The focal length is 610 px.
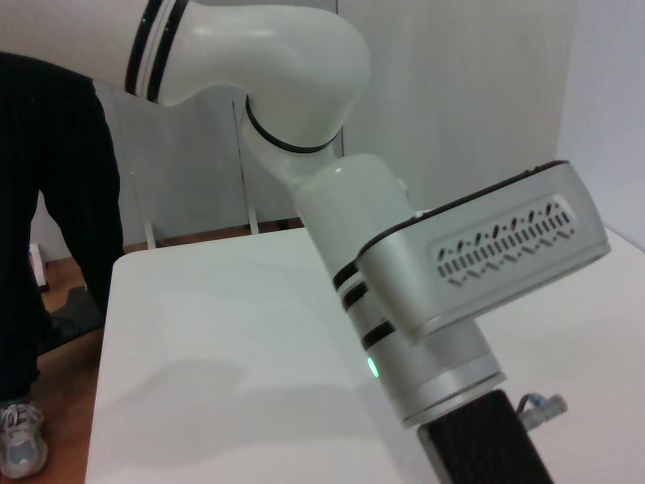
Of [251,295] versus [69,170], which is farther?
[69,170]

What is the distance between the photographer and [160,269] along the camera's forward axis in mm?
680

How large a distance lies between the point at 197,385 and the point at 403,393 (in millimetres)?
261

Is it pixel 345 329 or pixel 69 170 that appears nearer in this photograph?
pixel 345 329

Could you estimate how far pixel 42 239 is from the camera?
209.0 centimetres

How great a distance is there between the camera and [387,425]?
46.9 centimetres

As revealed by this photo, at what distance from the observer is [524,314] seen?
23.43 inches

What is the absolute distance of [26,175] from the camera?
4.358 feet

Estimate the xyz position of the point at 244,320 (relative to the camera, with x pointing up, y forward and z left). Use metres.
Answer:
(-0.074, 0.595, 0.083)

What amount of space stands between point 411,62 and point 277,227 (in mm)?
925

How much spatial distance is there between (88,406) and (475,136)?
45.61 inches

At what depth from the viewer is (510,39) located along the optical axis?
1.113 meters

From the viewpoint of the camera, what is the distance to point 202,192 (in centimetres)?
209.1

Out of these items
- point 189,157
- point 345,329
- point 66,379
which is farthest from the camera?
point 189,157

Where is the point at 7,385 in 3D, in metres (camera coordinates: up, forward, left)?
(-0.333, 1.449, 0.755)

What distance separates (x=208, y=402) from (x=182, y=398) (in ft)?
0.073

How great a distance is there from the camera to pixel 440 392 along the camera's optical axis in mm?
295

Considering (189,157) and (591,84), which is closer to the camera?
(591,84)

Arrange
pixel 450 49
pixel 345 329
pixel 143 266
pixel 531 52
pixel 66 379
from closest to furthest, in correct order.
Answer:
pixel 345 329, pixel 143 266, pixel 531 52, pixel 450 49, pixel 66 379

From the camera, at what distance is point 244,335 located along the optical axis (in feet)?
1.884

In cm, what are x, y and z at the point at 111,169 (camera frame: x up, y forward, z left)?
(17.5, 145.2, 51.4)

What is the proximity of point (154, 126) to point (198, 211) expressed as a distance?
33.7 centimetres

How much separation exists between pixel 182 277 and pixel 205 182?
4.772 feet
